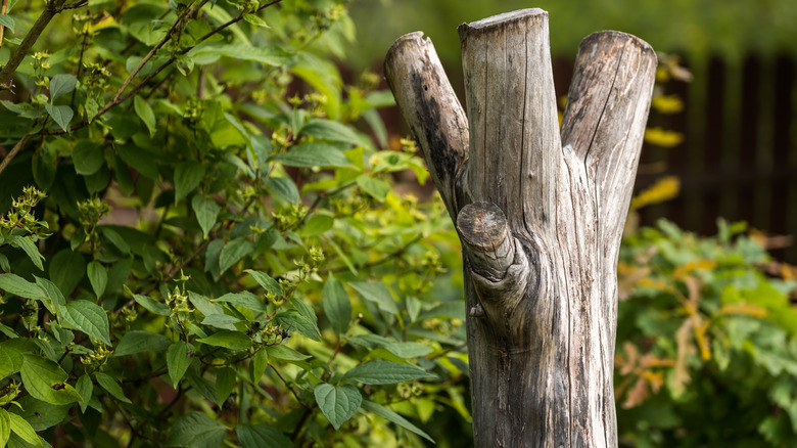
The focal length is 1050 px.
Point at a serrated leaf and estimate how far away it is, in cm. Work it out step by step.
Location: (385, 372)
Endpoints: (343, 375), (428, 372)
Size in the image = sqrt((428 - 343)^2 + (375 - 372)^2) = 85 px
True size: about 7.7 cm
Distance = focal length * true size / size in the image = 1050 * 7.7 / 85 = 95.1 cm
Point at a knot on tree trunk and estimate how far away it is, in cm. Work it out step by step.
Location: (493, 256)
Endpoints: (475, 203), (509, 307)
Size in the image = sqrt((509 - 475)^2 + (307 - 203)^2) = 109 px
True size: about 9.3 cm
Distance = focal length * true size / size in the image = 1050 * 9.3 / 109 = 89.6 cm
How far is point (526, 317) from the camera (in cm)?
91.9
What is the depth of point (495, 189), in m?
0.941
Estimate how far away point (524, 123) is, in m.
0.927
